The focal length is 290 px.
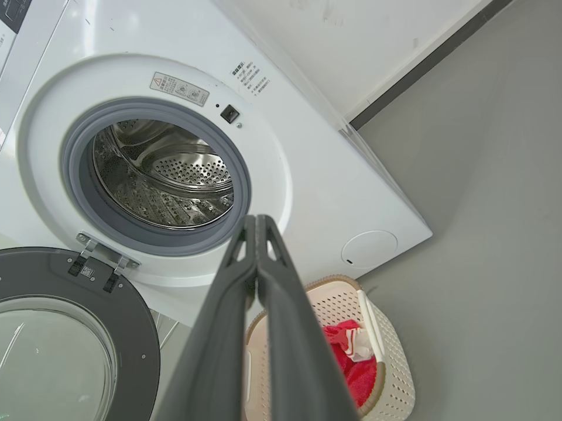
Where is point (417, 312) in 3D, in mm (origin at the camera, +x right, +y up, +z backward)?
(259, -196, -583)

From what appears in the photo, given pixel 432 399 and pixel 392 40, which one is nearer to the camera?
pixel 432 399

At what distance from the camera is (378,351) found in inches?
16.38

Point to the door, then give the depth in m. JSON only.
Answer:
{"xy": [14, 345], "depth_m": 0.427}

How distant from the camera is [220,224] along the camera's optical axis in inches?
23.41

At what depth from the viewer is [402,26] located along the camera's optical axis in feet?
2.933

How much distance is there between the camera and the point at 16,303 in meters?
0.444

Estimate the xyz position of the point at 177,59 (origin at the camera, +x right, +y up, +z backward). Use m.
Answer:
(-0.138, 0.201, -0.368)

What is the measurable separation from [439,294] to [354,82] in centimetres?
71.8

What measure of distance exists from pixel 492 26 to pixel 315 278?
0.905 meters

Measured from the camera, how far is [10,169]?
1.464 feet

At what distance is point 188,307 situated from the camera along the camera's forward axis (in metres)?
0.707

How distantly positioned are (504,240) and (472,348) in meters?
0.200

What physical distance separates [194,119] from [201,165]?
474mm

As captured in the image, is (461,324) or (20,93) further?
(461,324)

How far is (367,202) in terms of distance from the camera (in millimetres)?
546

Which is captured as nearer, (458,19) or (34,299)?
(34,299)

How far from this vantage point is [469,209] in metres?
0.625
